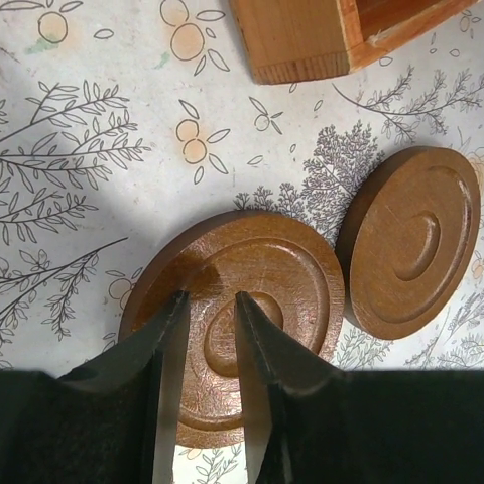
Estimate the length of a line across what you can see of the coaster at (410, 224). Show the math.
True span: about 10.3 cm
Opposite edges: (363, 327), (451, 151)
Span in pixels = sqrt((451 - 363)^2 + (327 - 151)^2) = 197 px
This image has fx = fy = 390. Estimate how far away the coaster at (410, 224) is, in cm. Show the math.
Distance = focal length * true span / span in pixels = 390 * 10.3 / 197 = 20.4 cm
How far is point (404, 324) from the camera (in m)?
0.227
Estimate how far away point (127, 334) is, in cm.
14.5
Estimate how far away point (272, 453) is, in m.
0.062
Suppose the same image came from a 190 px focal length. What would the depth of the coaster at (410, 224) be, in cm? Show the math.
Distance = focal length * true span / span in pixels = 190 * 10.3 / 197 = 9.9 cm
